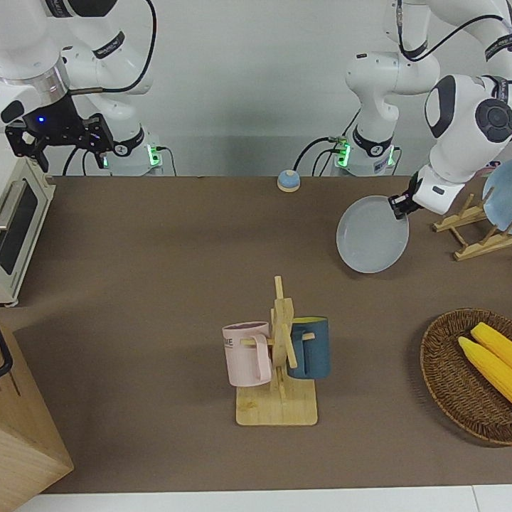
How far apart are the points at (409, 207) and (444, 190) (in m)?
0.14
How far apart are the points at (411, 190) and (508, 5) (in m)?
0.36
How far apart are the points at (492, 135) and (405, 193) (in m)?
0.24
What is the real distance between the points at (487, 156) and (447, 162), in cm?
6.5
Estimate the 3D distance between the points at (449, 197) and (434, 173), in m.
0.05
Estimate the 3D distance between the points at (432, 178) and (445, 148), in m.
0.07
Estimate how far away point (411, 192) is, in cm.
88.1
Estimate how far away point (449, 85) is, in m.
0.74
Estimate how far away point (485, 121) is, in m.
0.68
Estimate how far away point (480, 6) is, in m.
0.77
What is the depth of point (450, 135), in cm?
73.2
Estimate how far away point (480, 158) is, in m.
0.71
